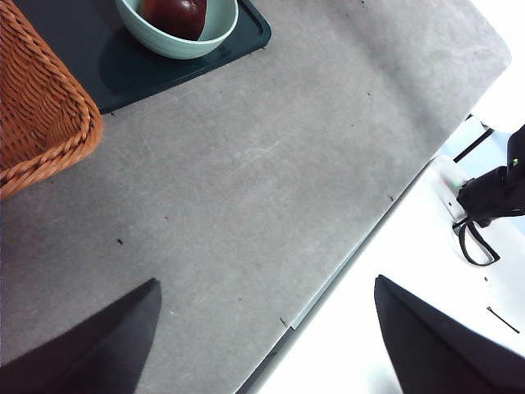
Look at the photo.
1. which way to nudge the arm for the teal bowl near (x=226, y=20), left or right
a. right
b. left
b
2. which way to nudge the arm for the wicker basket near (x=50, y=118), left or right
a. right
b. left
b
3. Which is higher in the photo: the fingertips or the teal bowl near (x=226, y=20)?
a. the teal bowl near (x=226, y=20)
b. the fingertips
a
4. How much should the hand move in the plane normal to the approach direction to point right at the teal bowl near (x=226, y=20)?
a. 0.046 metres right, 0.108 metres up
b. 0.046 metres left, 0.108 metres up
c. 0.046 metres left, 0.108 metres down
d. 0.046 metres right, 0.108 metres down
b
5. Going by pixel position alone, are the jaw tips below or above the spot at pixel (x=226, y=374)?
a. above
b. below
a
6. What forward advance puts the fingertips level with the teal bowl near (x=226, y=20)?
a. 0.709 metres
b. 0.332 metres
b
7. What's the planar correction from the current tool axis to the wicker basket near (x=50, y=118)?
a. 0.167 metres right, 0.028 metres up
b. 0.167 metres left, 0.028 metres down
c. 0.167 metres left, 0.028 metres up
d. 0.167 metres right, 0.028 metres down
c
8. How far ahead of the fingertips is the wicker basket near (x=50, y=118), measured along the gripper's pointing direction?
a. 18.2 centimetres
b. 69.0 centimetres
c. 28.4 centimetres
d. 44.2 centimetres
a
